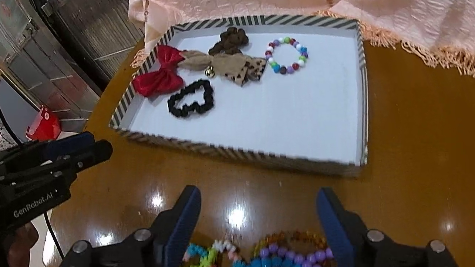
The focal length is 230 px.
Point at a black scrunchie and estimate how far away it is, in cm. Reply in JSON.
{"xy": [197, 108], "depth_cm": 28.3}
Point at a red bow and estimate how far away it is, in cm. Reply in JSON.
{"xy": [162, 81], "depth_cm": 32.1}
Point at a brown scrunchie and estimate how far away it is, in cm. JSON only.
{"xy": [239, 68], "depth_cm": 28.8}
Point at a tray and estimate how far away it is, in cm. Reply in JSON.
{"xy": [306, 120], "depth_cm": 25.5}
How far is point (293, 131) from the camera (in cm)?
25.1
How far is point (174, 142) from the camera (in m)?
0.246
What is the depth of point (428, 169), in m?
0.190
